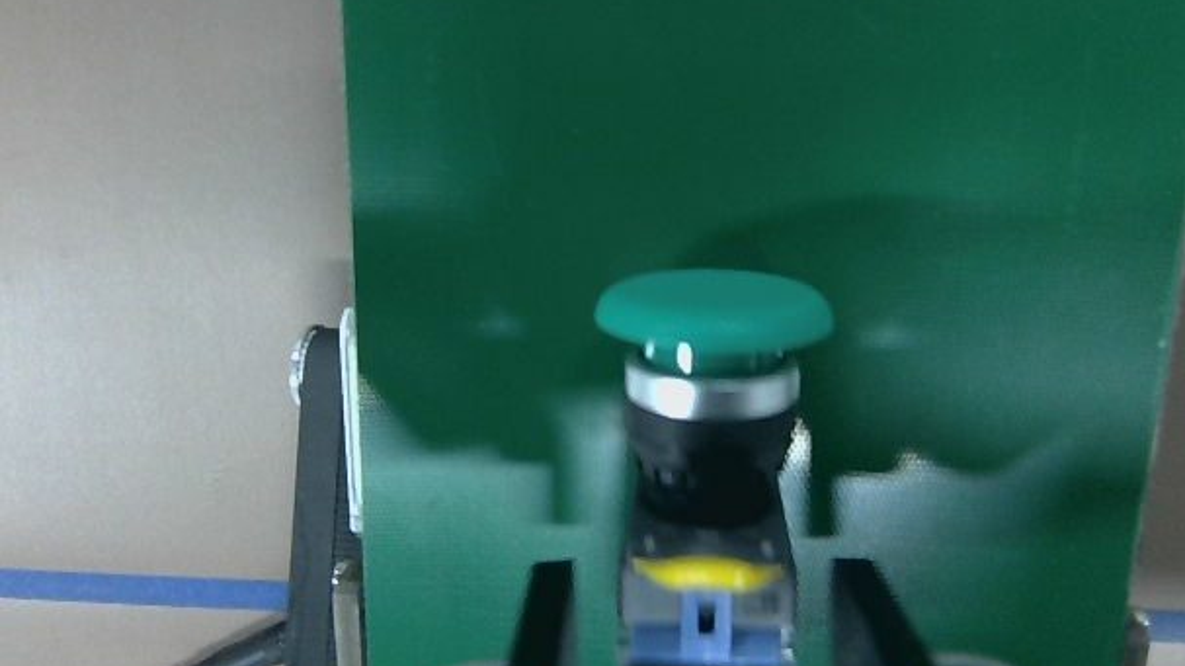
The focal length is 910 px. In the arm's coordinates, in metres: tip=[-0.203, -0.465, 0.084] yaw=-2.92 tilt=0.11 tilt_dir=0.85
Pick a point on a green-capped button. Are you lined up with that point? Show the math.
Green-capped button: pixel (713, 323)
Spot straight below the gripper: (700, 613)
Offset right in the image ≈ 0.002 m
Offset up in the image ≈ 0.052 m
Image right, in the arm's axes = (cos(yaw), sin(yaw)) = (cos(-2.92), sin(-2.92)) = (-0.976, -0.220)
Image up, in the arm's axes = (-sin(yaw), cos(yaw)) = (0.220, -0.976)
Move = offset right × image right + offset up × image up = 0.002 × (-0.976, -0.220) + 0.052 × (0.220, -0.976) = (0.009, -0.051) m
New position = tip + move = (-0.203, -0.465) + (0.009, -0.051) = (-0.194, -0.516) m
Length of the move = √(0.009² + (-0.051)²) = 0.052 m
Lined up (within 0.02 m)? 0.052 ≥ 0.02, so no
